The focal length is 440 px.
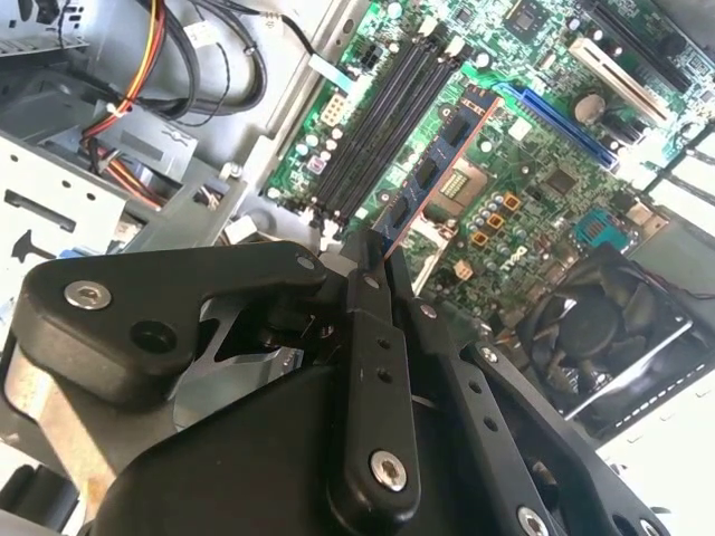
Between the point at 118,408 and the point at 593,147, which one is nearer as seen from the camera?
the point at 118,408

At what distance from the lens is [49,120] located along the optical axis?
0.26 m

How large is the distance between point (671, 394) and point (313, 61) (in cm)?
28.1

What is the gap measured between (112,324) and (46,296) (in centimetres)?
1.0

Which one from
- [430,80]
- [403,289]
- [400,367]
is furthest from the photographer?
[430,80]

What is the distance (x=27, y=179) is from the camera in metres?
0.18

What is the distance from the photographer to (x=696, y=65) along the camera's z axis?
0.949 ft

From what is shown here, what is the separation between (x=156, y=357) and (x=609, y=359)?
26.4cm

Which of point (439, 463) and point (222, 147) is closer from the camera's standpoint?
point (439, 463)

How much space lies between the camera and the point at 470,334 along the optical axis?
384mm

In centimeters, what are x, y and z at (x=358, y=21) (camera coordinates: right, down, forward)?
(0.1, -15.9, 28.4)

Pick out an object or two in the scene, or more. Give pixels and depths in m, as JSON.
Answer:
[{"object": "ram", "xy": [438, 166], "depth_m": 0.138}]

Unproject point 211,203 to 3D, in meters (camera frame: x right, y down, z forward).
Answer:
(-0.102, -0.045, 0.310)

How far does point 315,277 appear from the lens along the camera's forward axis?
10.8 centimetres

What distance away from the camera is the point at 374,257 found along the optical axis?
13.5 centimetres

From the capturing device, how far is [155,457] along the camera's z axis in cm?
5.7

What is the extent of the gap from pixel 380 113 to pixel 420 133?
34mm

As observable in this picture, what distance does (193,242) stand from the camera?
24.8 centimetres
